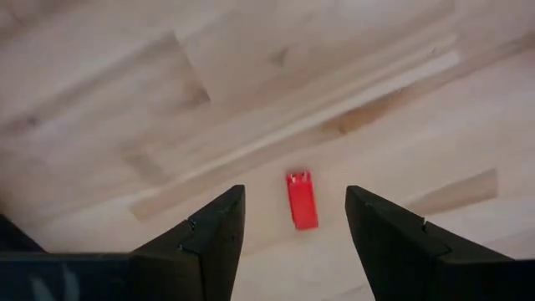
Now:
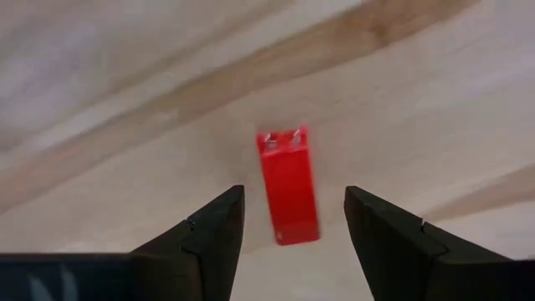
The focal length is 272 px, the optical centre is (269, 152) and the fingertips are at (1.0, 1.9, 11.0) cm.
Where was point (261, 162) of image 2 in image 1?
[287, 189]
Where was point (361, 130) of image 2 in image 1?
[339, 172]
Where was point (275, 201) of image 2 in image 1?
[294, 208]
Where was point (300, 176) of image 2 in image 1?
[308, 196]
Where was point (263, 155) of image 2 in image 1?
[289, 185]
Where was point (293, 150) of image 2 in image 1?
[304, 183]
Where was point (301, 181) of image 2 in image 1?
[308, 198]
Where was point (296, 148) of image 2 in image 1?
[305, 182]
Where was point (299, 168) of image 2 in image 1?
[307, 192]
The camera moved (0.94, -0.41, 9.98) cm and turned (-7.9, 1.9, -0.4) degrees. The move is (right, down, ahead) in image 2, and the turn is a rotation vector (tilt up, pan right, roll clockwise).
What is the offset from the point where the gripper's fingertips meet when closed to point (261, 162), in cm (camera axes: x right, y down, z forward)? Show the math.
Same point in image 1: (287, 189)
Lens distortion: small
Corrected for the turn = (287, 189) rotated by (7.9, -1.9, 0.4) degrees = (278, 151)
Parallax in x = 278 − 261 = 17 px
Pixels from centre = 278 − 269 = 9 px
Depth = (focal length × move right − pixels from centre × move ahead) ÷ parallax = (272 × 0.94 − 9 × 9.98) ÷ 17 = (255.68 − 89.82) ÷ 17 = 165.86 ÷ 17 = 9.8 cm
Right of the camera = (x − centre x) × depth ÷ focal length = (261 − 269) × 9.8 ÷ 272 = -0.3 cm
Down from the camera = (y − centre y) × depth ÷ focal length = (162 − 152) × 9.8 ÷ 272 = 0.4 cm
Offset = (right, down, depth) − fingertips = (-0.3, 0.4, 9.8) − (1.0, 1.9, 11.0) = (-1.3, -1.5, -1.2) cm
Between the fingers? no
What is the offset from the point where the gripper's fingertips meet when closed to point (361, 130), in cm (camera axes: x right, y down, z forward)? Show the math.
Same point in image 1: (339, 172)
Lens distortion: small
Corrected for the turn = (339, 172) rotated by (7.9, -1.9, 0.4) degrees = (329, 135)
Parallax in x = 329 − 361 = -32 px
Pixels from centre = 329 − 269 = 60 px
Depth = (focal length × move right − pixels from centre × move ahead) ÷ parallax = (272 × 0.94 − 60 × 9.98) ÷ (-32) = (255.68 − 598.8) ÷ (-32) = -343.12 ÷ (-32) = 10.7 cm
Right of the camera = (x − centre x) × depth ÷ focal length = (361 − 269) × 10.7 ÷ 272 = 3.6 cm
Down from the camera = (y − centre y) × depth ÷ focal length = (130 − 152) × 10.7 ÷ 272 = -0.9 cm
Offset = (right, down, depth) − fingertips = (3.6, -0.9, 10.7) − (1.0, 1.9, 11.0) = (2.6, -2.8, -0.3) cm
Between the fingers? no
